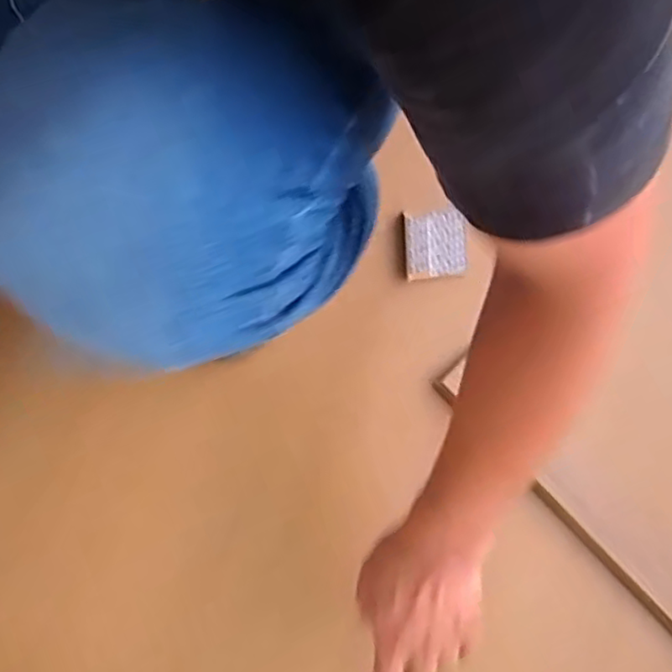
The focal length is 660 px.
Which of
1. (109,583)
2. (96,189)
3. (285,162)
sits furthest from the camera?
(109,583)

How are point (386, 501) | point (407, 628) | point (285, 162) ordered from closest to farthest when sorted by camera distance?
1. point (285, 162)
2. point (407, 628)
3. point (386, 501)

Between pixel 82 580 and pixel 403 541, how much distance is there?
0.30 metres

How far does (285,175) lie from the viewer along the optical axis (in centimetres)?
26.0

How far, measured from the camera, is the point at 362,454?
2.223 feet

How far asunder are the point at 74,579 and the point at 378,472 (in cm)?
29.6

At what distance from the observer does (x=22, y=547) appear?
2.001ft

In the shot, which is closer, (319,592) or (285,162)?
(285,162)

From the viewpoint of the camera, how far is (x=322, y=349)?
0.69 meters

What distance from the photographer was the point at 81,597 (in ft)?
1.96

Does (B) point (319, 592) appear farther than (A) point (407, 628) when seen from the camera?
Yes

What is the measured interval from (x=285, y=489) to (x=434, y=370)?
19.4cm

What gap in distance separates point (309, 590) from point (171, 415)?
0.21 metres

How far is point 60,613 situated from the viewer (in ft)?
1.94

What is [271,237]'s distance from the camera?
0.26 meters

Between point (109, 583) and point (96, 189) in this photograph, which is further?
point (109, 583)

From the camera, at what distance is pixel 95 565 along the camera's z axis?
605mm

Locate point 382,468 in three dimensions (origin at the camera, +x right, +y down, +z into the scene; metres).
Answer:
(0.048, 0.133, 0.675)

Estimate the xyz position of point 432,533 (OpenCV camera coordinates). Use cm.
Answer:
(7.0, 14.0, 47.5)

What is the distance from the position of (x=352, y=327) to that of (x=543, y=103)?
0.49 m

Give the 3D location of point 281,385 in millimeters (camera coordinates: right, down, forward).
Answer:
(-55, 49, 683)

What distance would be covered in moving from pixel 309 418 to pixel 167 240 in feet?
1.52

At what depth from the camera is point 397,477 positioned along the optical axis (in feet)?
2.20
